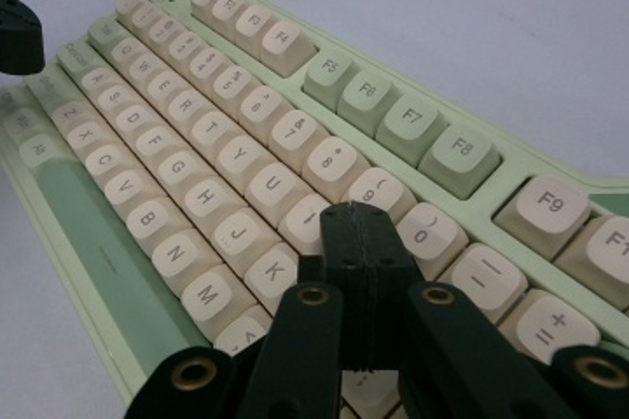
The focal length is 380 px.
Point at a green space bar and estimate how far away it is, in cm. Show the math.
Location: (156, 327)
Endpoints: (91, 279), (137, 247)
Apparent size = sqrt((137 - 91)^2 + (279 - 247)^2) = 56 px
True size ≈ 1.8 cm
Depth = focal length * true size / apparent size = 380 * 1.8 / 56 = 12.2 cm
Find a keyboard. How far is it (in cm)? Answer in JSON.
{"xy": [205, 123], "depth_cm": 14.5}
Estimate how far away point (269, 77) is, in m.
0.155
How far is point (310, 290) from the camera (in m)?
0.069
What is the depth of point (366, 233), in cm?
8.4
